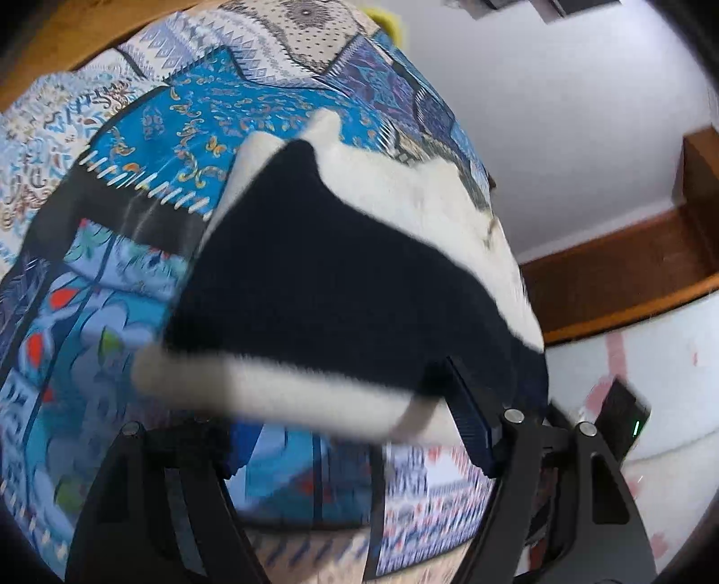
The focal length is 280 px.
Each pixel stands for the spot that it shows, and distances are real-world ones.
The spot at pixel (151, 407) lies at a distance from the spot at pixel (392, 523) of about 118 mm.
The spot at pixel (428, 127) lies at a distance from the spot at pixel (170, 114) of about 500 mm.
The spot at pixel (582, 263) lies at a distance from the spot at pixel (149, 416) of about 2502 mm.
